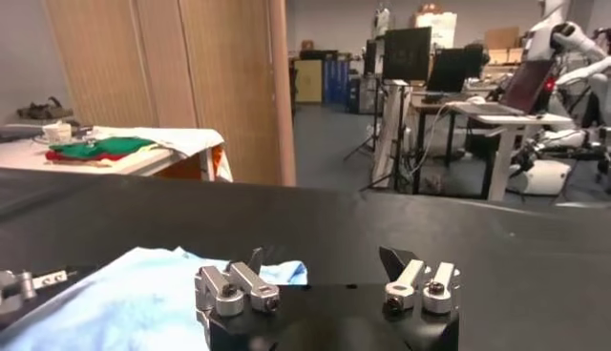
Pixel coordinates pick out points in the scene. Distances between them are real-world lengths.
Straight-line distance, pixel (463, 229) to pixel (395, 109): 199 centimeters.
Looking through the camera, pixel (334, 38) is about 664 centimeters away.
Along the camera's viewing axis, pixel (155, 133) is 121 centimeters out.
